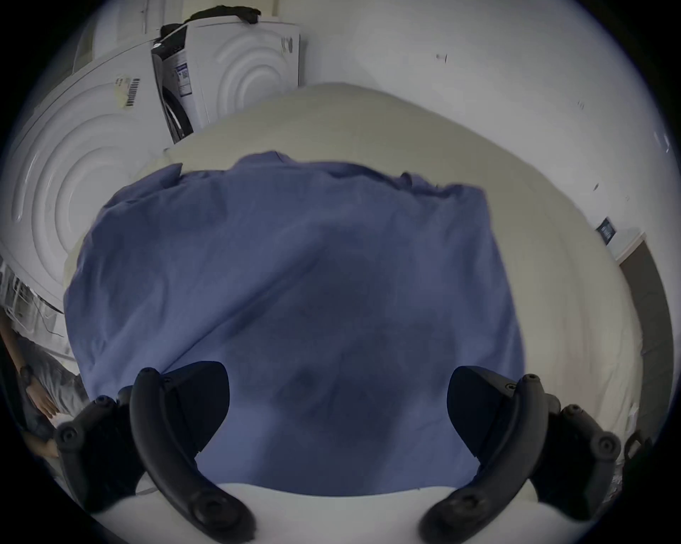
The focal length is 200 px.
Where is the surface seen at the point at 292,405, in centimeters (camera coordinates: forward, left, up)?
(10.3, 2.9, -8.1)

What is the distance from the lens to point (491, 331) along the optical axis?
0.14m

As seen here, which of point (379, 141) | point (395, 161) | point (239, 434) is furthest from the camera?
point (379, 141)

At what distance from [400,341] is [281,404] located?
0.09 m

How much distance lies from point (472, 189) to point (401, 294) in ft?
0.67

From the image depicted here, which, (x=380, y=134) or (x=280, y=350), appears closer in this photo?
(x=280, y=350)

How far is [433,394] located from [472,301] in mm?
87

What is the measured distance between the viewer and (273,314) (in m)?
0.13

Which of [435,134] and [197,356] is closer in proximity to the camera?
[197,356]

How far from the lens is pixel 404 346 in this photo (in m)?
0.13

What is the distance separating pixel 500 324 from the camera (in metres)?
0.14

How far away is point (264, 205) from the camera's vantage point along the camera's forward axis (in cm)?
17.4

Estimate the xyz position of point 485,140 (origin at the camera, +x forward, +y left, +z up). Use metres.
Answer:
(0.467, -0.488, 0.449)

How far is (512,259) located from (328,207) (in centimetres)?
21.9

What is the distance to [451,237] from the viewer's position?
0.17 meters

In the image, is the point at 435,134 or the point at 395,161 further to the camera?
the point at 435,134

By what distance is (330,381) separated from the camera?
11.3 cm

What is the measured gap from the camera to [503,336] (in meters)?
0.13

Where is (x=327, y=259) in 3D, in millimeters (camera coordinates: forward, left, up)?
(157, 11, 10)

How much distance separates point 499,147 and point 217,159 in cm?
82.8

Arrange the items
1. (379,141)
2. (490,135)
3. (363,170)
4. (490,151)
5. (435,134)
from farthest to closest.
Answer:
(490,135), (490,151), (435,134), (379,141), (363,170)

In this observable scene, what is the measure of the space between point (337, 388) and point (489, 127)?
1.05 m

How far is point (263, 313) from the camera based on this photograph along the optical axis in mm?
132
